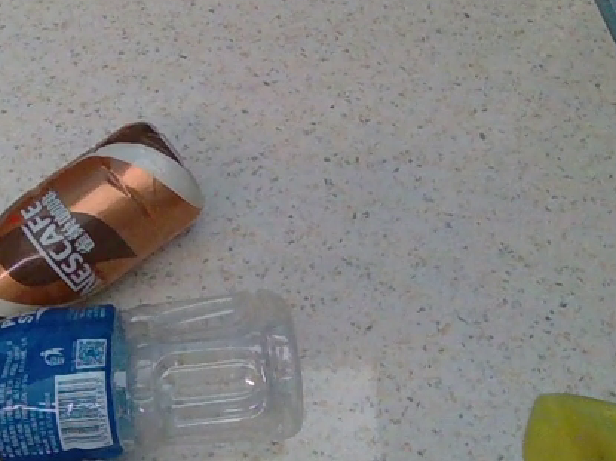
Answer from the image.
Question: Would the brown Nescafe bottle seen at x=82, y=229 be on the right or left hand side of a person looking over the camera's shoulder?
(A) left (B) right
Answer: A

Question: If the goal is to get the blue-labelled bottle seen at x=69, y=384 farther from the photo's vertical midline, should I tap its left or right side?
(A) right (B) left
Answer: A

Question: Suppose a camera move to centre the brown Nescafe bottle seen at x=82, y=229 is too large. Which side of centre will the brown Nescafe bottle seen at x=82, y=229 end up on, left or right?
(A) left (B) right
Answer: B

